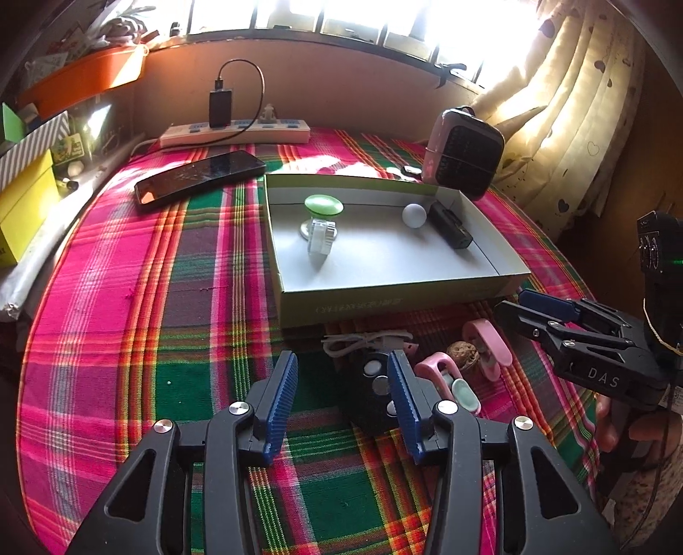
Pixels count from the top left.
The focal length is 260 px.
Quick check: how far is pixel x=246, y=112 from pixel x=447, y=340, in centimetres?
55.9 centimetres
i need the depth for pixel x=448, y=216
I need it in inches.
10.5 inches
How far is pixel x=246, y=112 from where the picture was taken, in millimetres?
436 millimetres
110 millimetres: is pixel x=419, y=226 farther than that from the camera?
yes
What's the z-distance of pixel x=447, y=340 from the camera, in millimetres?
186 millimetres
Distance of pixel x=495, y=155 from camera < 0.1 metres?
no
